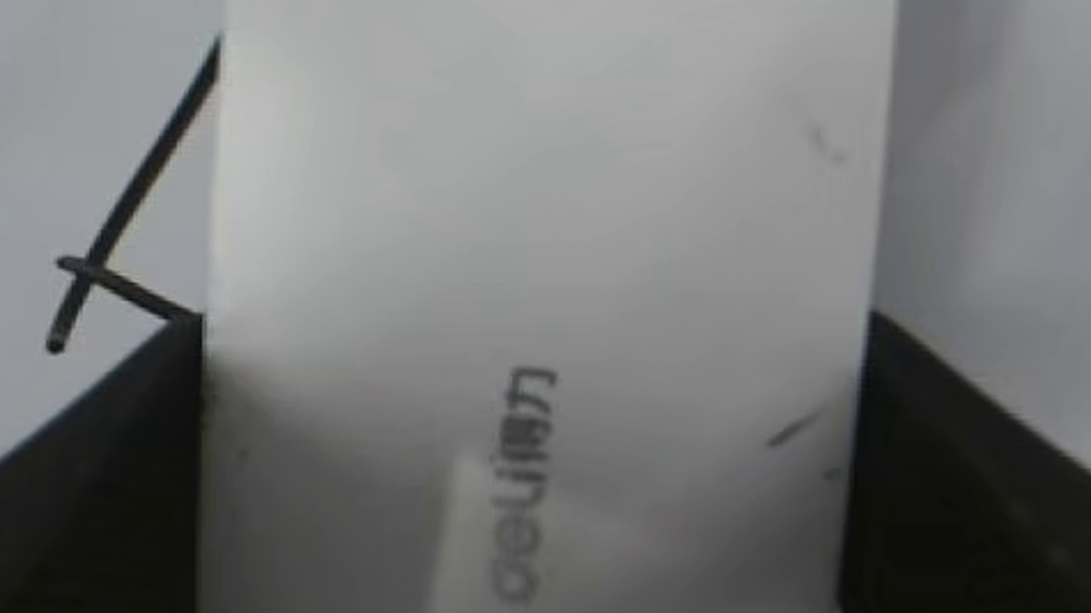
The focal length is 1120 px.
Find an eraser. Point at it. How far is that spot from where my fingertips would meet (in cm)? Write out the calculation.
Where the fingertips would meet: pixel (520, 387), depth ≈ 12.1 cm
Eraser: pixel (550, 219), depth ≈ 10.2 cm
Forward = object depth − fingertip depth = 10.2 − 12.1 = -1.9 cm
Right of the fingertips ≈ 0.3 cm
Down from the fingertips ≈ -1.9 cm
Distance = √(forward² + right² + down²) = √((-1.9)² + 0.3² + (-1.9)²) = 2.7 cm
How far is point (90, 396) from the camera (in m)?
0.098
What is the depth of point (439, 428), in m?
0.103
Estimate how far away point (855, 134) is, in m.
0.101
